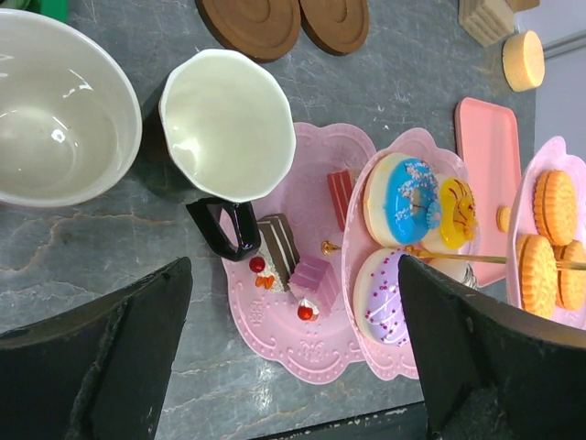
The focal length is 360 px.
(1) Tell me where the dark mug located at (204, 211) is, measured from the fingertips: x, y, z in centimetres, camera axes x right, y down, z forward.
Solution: (-6.6, -2.7, 11.0)
